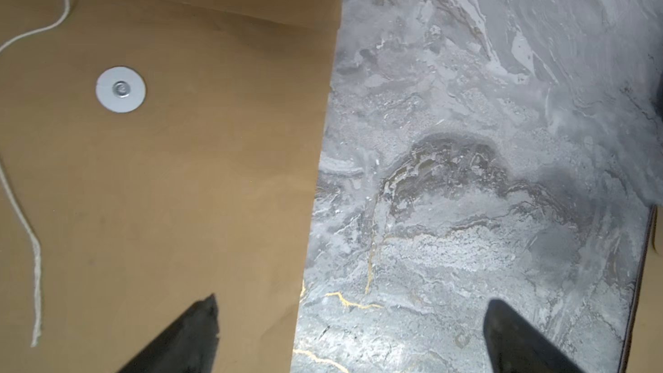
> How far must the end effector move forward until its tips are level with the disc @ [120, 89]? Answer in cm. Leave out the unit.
11.0
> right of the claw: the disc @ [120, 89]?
nope
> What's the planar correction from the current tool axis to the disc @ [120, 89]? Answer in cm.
left by 13.4; up by 3.6
